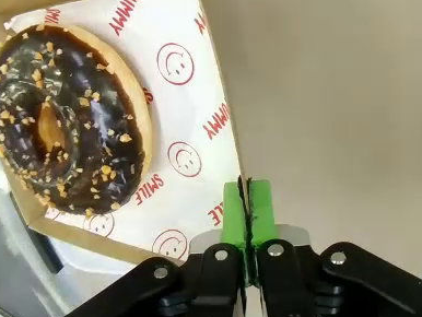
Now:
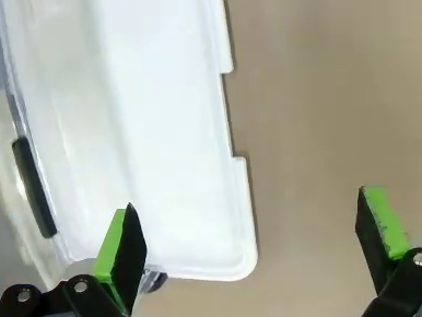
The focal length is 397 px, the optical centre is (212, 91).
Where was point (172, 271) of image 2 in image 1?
hidden
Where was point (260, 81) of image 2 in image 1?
[242, 93]
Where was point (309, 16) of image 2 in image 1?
[288, 28]
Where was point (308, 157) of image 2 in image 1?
[293, 162]
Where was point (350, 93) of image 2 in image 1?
[331, 101]
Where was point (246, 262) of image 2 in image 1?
hidden
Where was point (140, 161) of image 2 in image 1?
hidden
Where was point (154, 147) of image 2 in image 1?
hidden
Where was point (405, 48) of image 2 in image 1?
[385, 55]
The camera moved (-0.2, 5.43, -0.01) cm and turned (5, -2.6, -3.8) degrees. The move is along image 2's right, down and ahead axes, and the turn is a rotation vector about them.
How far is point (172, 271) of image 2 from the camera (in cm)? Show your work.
Same point in image 1: hidden, so can't triangulate
Depth by eye ≈ 51.0 cm
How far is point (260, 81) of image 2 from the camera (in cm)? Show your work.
Same point in image 1: (242, 93)
Lens distortion: small
With the camera's turn undone = (242, 93) rotated by (-5, 2.6, 3.8) degrees = (259, 130)
Disparity in y = 130 − 81 = 49 px
Pixels from centre = 130 − 91 = 39 px
Depth = (focal length × move down − pixels from centre × move ahead) / disparity = (397 × 5.43 − 39 × (-0.01)) / 49 = (2155.71 − (-0.39)) / 49 = 2156.1 / 49 = 44.0 cm
